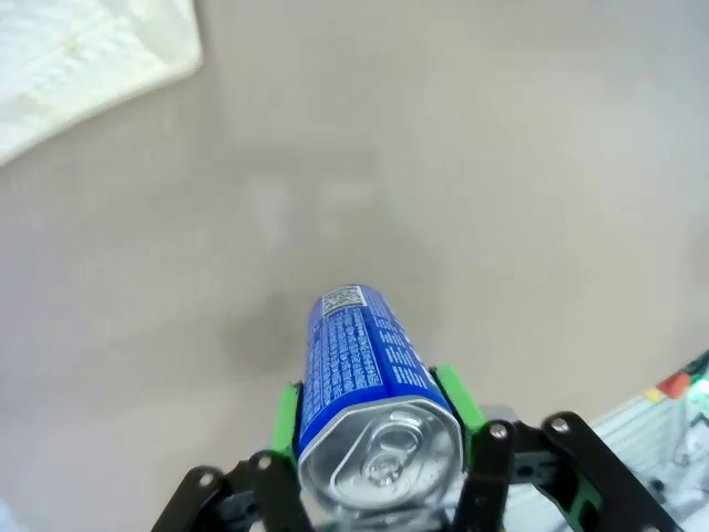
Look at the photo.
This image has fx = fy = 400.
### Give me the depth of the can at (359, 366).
12.2 centimetres

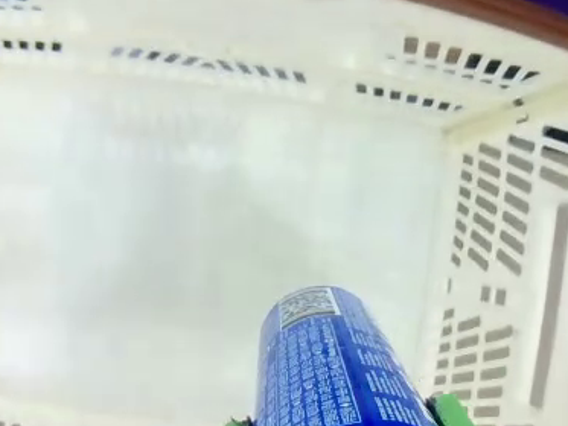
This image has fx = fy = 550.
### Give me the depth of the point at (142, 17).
25.9 centimetres

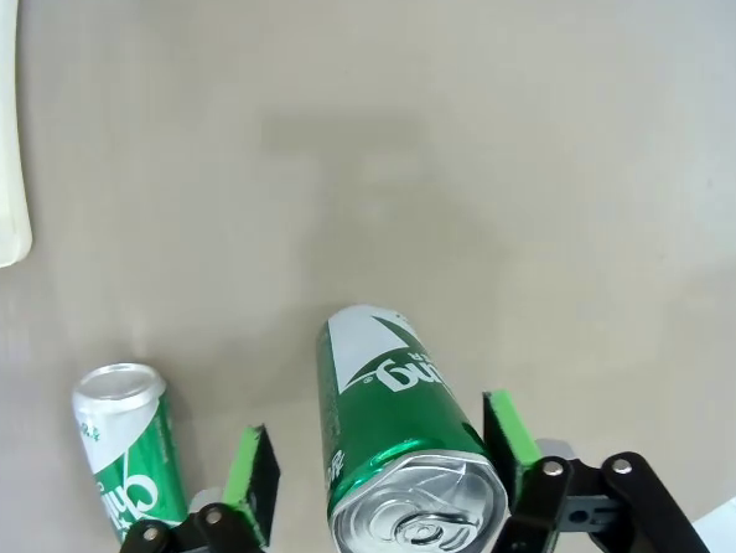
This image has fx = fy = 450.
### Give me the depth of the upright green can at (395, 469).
10.0 centimetres

